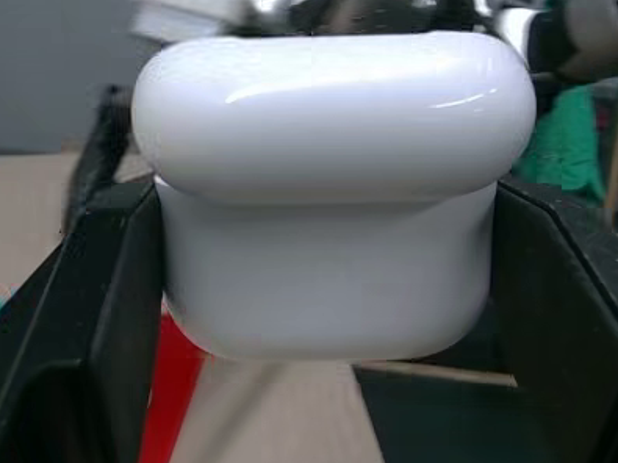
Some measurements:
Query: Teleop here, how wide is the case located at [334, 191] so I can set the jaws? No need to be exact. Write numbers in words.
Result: forty-eight millimetres
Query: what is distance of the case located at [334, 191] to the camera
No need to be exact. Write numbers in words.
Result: eighty millimetres
